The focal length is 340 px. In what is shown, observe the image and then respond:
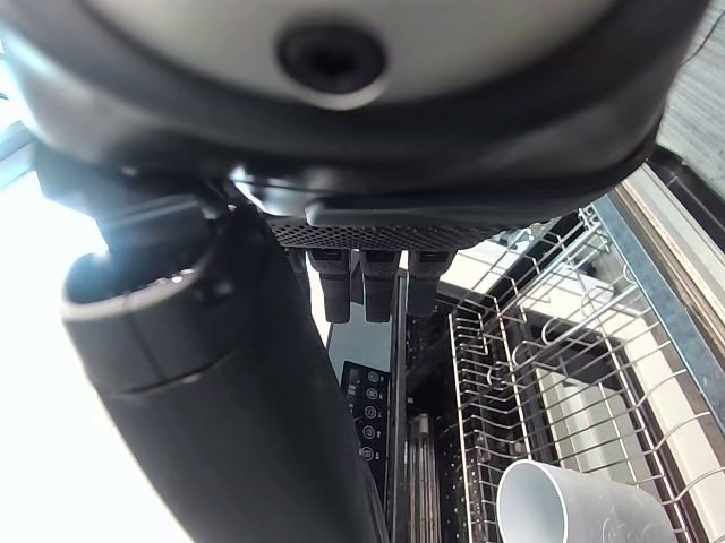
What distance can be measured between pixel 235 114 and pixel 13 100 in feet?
0.10

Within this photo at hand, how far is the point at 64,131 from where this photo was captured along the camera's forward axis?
0.05 metres

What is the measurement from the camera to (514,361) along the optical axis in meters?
0.50

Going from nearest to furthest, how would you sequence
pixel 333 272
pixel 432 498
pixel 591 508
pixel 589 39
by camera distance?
1. pixel 589 39
2. pixel 333 272
3. pixel 591 508
4. pixel 432 498

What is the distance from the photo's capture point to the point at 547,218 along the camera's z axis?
0.205 ft

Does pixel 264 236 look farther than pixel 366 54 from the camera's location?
Yes

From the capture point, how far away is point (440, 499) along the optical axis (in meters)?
0.39

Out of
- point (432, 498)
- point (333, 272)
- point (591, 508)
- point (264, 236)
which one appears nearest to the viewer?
point (264, 236)

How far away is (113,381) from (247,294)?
0.02 metres

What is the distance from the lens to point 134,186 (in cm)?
5.1

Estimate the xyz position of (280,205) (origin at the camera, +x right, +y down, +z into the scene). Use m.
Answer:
(-0.014, -0.013, 0.059)

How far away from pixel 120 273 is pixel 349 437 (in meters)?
0.06

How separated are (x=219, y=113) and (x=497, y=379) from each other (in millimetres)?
515

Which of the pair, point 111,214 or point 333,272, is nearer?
point 111,214

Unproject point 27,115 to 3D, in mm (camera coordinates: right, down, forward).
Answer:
(-45, -23, 46)

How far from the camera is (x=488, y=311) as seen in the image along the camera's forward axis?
1.822 feet

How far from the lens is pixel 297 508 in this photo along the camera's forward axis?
6.5 centimetres

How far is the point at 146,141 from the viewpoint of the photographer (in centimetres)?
4.7

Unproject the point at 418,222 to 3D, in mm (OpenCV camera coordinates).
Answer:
(10, -11, 61)

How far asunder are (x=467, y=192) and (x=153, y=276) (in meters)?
0.05

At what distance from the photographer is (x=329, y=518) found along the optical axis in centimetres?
7.1
